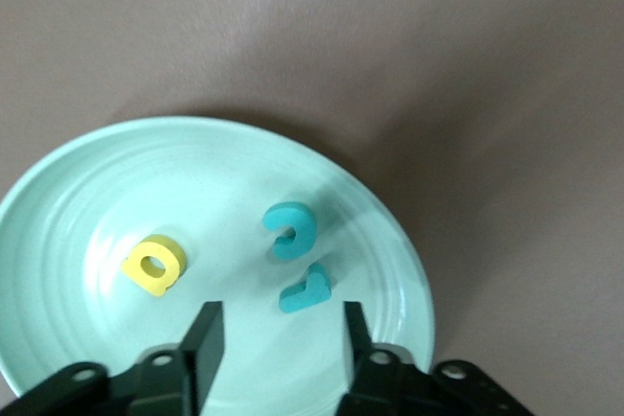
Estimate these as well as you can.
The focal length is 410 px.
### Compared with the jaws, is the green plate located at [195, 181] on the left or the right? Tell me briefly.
Left, as far as I can tell.

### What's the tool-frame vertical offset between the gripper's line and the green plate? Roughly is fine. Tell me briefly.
The green plate is 6 cm up.

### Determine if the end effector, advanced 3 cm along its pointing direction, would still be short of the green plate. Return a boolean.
false

